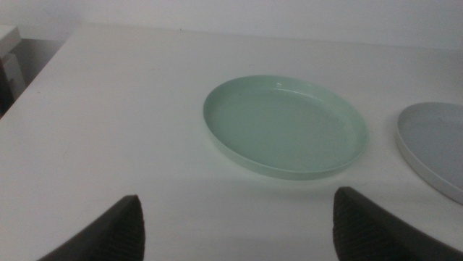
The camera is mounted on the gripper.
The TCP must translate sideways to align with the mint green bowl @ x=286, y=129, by 6 centimetres to the right.
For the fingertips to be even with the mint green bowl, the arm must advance 25 centimetres.
